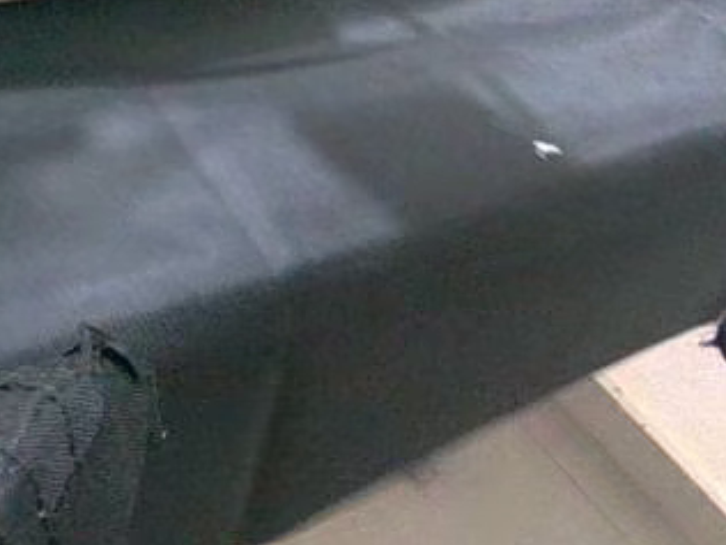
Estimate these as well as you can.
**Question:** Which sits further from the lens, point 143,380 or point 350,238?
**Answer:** point 350,238

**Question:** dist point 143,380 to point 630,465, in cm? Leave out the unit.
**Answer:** 96.8

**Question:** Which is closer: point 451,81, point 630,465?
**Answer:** point 451,81

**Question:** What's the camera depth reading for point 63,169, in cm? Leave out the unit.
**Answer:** 19.9

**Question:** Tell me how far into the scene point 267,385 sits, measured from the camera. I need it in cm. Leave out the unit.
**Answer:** 20.9

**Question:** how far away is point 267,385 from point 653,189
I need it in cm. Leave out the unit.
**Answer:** 12.8

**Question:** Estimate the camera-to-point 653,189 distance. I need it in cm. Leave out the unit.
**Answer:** 26.5

